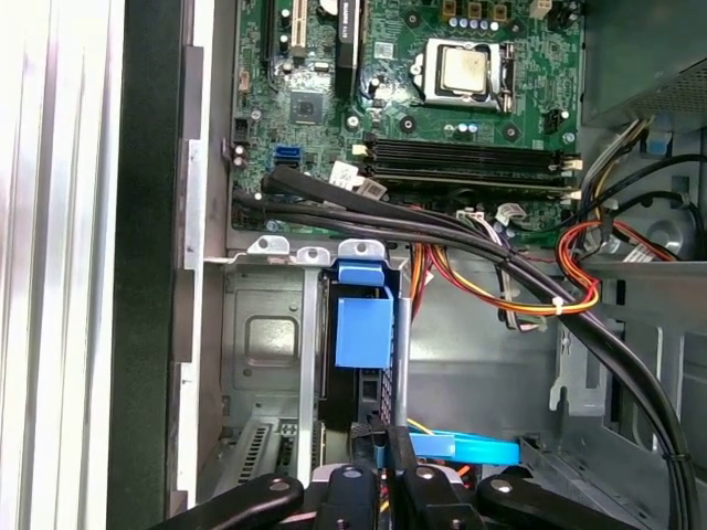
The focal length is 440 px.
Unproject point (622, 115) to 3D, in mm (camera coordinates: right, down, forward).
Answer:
(188, -109, 303)

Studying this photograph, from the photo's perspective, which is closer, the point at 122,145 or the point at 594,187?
the point at 122,145

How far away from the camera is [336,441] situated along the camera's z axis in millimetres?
168

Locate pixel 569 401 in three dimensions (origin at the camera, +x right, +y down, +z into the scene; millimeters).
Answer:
(136, 83, 274)

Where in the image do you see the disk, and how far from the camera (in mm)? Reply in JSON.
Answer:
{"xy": [363, 332], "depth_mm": 163}

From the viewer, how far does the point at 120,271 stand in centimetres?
14.0

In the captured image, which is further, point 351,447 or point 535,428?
point 535,428

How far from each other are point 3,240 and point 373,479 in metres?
0.325

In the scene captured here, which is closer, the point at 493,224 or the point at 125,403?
the point at 125,403

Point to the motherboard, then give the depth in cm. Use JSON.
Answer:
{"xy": [420, 66], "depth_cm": 30.4}

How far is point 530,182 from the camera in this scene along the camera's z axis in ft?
1.007

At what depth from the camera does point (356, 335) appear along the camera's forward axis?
0.535ft

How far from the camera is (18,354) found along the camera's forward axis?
0.999ft

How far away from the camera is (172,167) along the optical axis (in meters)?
0.141

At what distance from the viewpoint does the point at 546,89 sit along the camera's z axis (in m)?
0.314

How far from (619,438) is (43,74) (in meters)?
0.452

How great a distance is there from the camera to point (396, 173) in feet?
0.979

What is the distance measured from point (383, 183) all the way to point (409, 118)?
0.056 metres

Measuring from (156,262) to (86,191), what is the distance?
0.215 meters
